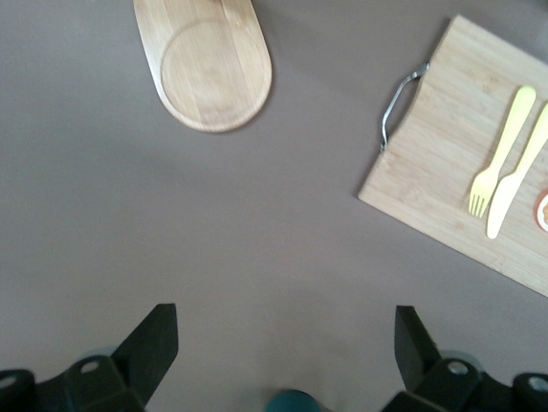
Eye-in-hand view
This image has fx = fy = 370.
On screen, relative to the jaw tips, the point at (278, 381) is lower.
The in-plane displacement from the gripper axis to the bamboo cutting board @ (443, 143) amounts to 16.6 centimeters to the right and 8.8 centimeters up.
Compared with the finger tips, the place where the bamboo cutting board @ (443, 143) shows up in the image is higher.
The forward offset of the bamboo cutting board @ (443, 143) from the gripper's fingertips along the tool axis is 27.6 centimeters.
